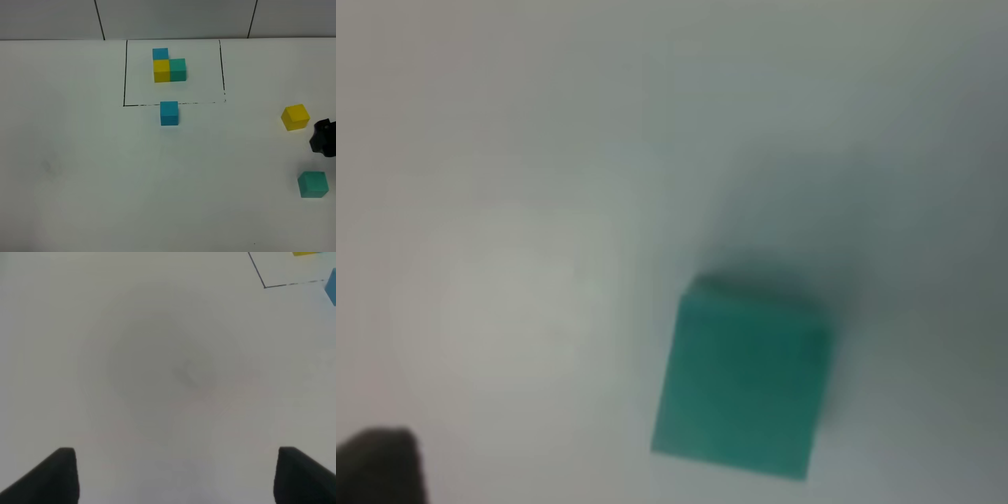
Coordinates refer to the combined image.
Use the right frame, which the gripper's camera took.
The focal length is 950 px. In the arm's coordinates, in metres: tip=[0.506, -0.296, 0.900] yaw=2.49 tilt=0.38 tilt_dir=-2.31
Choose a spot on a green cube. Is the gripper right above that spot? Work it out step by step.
Green cube: pixel (744, 379)
Where the gripper would land: (774, 342)
Error right in the image: about -0.008 m
Error up in the image: about -0.009 m
Image right, in the arm's axes = (cos(yaw), sin(yaw)) = (cos(2.49), sin(2.49)) = (-0.795, 0.606)
Image up, in the arm's axes = (-sin(yaw), cos(yaw)) = (-0.606, -0.795)
Move = error right * image right + error up * image up = -0.008 * (-0.795, 0.606) + (-0.009) * (-0.606, -0.795) = (0.012, 0.002) m
Goal = tip + move = (0.506, -0.296) + (0.012, 0.002) = (0.518, -0.294) m
Length of the move = sqrt(0.012^2 + 0.002^2) = 0.012 m
Lined up (within 0.02 m)? 0.012 < 0.02, so yes
